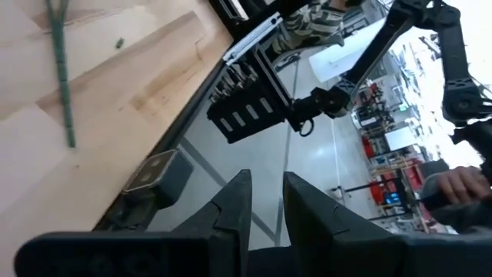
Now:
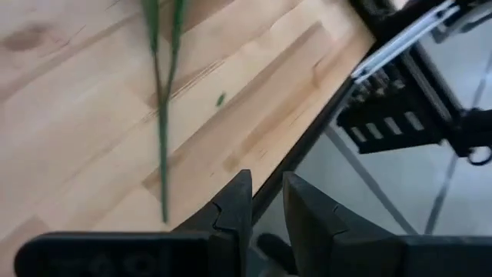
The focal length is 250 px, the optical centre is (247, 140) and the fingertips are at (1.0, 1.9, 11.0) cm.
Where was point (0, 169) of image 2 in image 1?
out of view
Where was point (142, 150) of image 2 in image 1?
[35, 66]
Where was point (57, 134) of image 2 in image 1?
out of view
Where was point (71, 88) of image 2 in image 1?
out of view
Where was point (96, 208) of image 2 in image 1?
out of view
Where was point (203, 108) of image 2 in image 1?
[102, 45]
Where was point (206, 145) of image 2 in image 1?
[110, 81]
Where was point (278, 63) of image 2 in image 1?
[167, 31]
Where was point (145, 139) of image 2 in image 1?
[36, 55]
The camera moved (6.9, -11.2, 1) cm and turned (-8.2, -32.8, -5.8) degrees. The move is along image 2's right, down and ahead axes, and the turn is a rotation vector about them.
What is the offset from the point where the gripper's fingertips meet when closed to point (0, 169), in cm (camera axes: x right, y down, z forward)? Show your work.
Match in image 1: out of view, so can't triangulate
Depth by eye ≈ 19.0 cm
Right of the camera ≈ -19.1 cm
Down from the camera ≈ 2.2 cm
From the fingertips = (right, down, depth) - fingertips = (-19.1, 2.2, 19.0) - (1.0, 1.9, 11.0) = (-20.1, 0.3, 8.0) cm
Between the fingers? no
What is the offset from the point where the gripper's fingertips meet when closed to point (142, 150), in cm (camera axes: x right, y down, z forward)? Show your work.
Match in image 1: (35, 66)
Lens distortion: small
With the camera's turn undone = (35, 66) rotated by (8.2, 32.8, 5.8) degrees = (217, 36)
Parallax in y = 36 - 150 = -114 px
Pixels from centre = 36 - 140 = -104 px
Depth = (focal length · move down - pixels from centre · move ahead) / parallax = (250 · (-11.2) - (-104) · 1) / (-114) = (-2800 - (-104)) / (-114) = -2696 / (-114) = 23.6 cm
Right of the camera = (x - centre x) · depth / focal length = (142 - 247) · 23.6 / 250 = -9.9 cm
Down from the camera = (y - centre y) · depth / focal length = (150 - 140) · 23.6 / 250 = 0.9 cm
From the fingertips = (right, down, depth) - fingertips = (-9.9, 0.9, 23.6) - (1.0, 1.9, 11.0) = (-10.9, -1.0, 12.6) cm
Between the fingers? no
